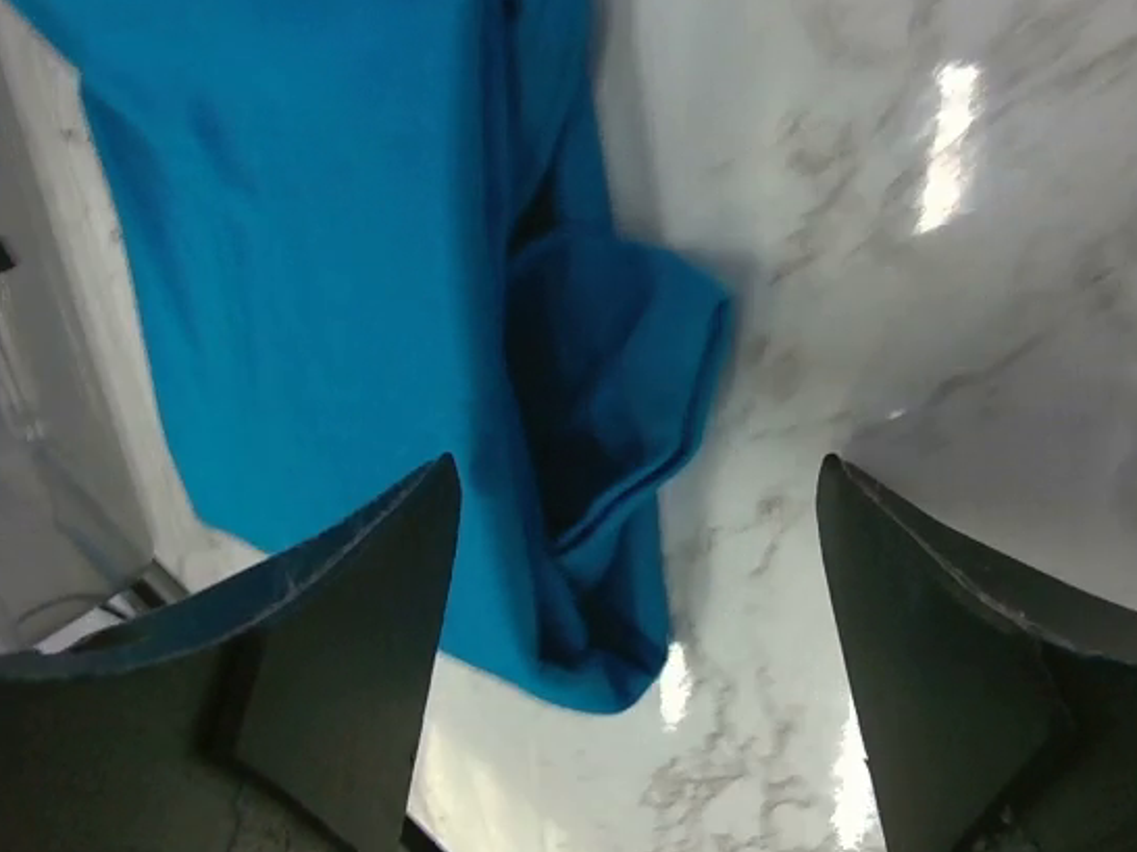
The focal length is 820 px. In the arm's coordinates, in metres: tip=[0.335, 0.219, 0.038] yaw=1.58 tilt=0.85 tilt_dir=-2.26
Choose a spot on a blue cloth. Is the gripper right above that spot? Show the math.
Blue cloth: pixel (330, 59)
Spot straight below the gripper: (695, 450)
Gap right in the image ≈ -0.078 m
Gap up in the image ≈ 0.074 m
Image right, in the arm's axes = (cos(yaw), sin(yaw)) = (cos(1.58), sin(1.58)) = (-0.009, 1.000)
Image up, in the arm's axes = (-sin(yaw), cos(yaw)) = (-1.000, -0.009)
Move = gap right × image right + gap up × image up = -0.078 × (-0.009, 1.000) + 0.074 × (-1.000, -0.009) = (-0.073, -0.079) m
Target = tip + move = (0.335, 0.219) + (-0.073, -0.079) = (0.262, 0.140) m
Length of the move = √((-0.073)² + (-0.079)²) = 0.108 m
Lined up (within 0.02 m)? 0.108 ≥ 0.02, so no
